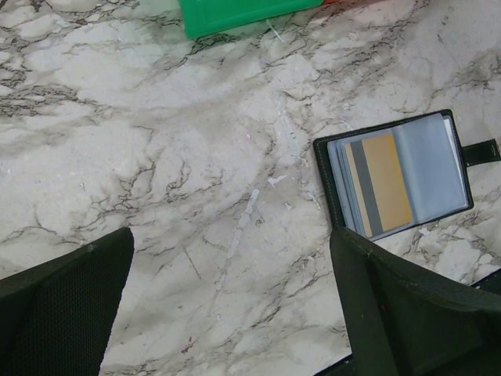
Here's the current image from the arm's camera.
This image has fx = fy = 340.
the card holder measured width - 101 mm
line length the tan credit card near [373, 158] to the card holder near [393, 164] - 23 mm
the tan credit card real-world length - 85 mm
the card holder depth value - 314 mm
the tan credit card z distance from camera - 307 mm
